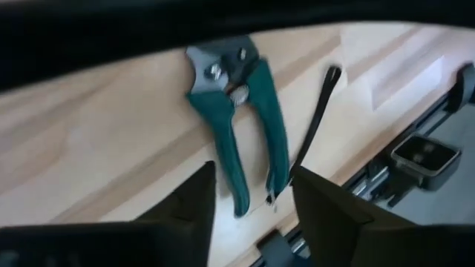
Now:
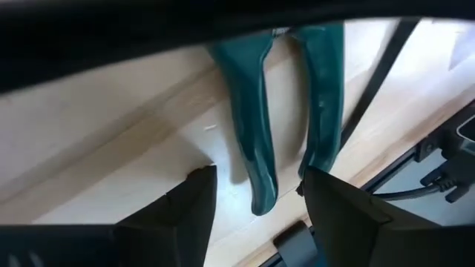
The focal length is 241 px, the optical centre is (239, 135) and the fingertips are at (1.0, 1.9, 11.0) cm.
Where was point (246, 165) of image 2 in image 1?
[227, 182]
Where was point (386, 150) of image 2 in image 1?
[337, 172]
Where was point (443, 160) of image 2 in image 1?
[386, 176]
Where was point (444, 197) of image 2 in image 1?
[387, 203]
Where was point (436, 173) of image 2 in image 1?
[381, 185]
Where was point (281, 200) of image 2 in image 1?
[255, 212]
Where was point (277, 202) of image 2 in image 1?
[251, 213]
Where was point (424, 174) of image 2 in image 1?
[373, 187]
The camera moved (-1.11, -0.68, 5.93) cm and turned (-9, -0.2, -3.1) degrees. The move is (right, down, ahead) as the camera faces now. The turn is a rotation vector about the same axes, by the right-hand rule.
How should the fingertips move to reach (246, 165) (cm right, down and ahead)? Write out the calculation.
In image 1: (227, 182)
Lens distortion: small
Without the rotation = (227, 182) rotated by (9, 0.2, 3.1) degrees = (227, 143)
Disparity in y = 143 - 165 = -22 px
Pixels from centre = 143 - 135 = 8 px
Depth = (focal length · move down - pixels from centre · move ahead) / disparity = (241 · (-0.68) - 8 · 5.93) / (-22) = (-163.88 - 47.44) / (-22) = -211.32 / (-22) = 9.6 cm
Right of the camera = (x - centre x) · depth / focal length = (246 - 239) · 9.6 / 241 = 0.3 cm
Down from the camera = (y - centre y) · depth / focal length = (165 - 135) · 9.6 / 241 = 1.2 cm
From the fingertips = (right, down, depth) - fingertips = (0.3, 1.2, 9.6) - (1.0, 1.9, 11.0) = (-0.7, -0.7, -1.4) cm
Between the fingers? maybe
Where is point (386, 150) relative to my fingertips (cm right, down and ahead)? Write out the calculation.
In image 1: (337, 172)
Lens distortion: small
Without the rotation = (337, 172) rotated by (9, 0.2, 3.1) degrees = (336, 139)
Disparity in x = 336 - 386 = -50 px
Pixels from centre = 336 - 239 = 97 px
Depth = (focal length · move right - pixels from centre · move ahead) / disparity = (241 · (-1.11) - 97 · 5.93) / (-50) = (-267.51 - 575.21) / (-50) = -842.72 / (-50) = 16.9 cm
Right of the camera = (x - centre x) · depth / focal length = (386 - 239) · 16.9 / 241 = 10.3 cm
Down from the camera = (y - centre y) · depth / focal length = (150 - 135) · 16.9 / 241 = 1.1 cm
From the fingertips = (right, down, depth) - fingertips = (10.3, 1.1, 16.9) - (1.0, 1.9, 11.0) = (9.3, -0.8, 5.9) cm
Between the fingers? no
